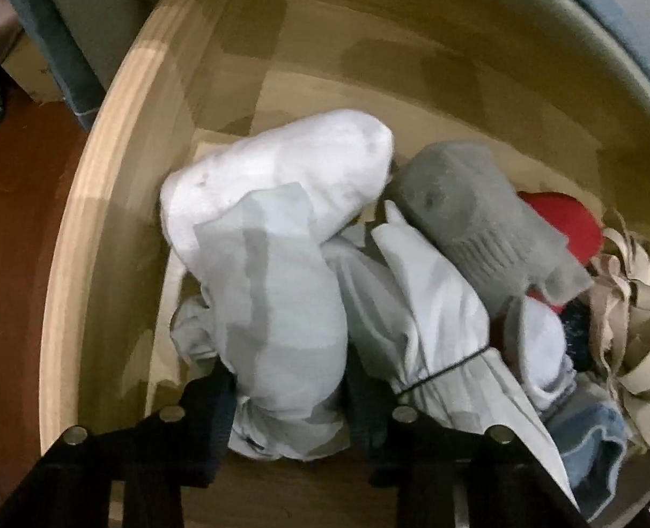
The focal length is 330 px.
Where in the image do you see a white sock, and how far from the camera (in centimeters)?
(293, 172), 10.1 centimeters

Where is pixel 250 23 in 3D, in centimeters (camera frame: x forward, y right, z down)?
(16.0, -4.2, -14.9)

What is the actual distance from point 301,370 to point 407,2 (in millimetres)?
218

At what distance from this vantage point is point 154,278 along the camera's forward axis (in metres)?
0.13

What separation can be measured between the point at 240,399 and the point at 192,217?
0.06 metres

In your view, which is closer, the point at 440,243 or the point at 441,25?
the point at 440,243

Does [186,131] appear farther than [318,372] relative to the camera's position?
Yes

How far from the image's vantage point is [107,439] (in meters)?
0.06

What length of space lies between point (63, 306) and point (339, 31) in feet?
0.69

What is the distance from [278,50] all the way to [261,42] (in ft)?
0.04

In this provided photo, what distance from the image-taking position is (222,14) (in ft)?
0.44

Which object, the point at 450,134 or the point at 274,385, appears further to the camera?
the point at 450,134

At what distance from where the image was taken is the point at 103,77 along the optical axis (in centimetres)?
10.4

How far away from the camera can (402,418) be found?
7.5 cm

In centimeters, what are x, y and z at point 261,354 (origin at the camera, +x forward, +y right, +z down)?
(8.9, -1.7, 2.6)

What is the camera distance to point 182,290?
141mm

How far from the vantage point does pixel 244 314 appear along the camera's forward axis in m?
0.09

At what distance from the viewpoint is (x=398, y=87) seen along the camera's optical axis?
0.18 m
